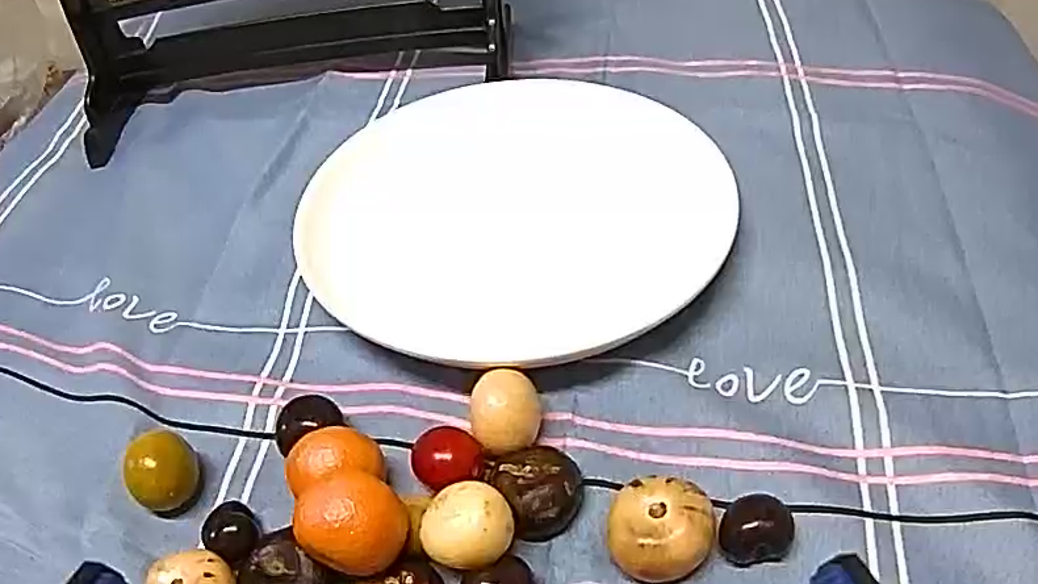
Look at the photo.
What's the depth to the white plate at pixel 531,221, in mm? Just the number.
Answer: 483
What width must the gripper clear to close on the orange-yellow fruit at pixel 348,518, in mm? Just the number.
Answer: 45
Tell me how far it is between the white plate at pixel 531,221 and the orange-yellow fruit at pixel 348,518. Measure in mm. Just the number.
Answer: 239
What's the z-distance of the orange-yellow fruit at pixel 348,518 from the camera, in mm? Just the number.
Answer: 309
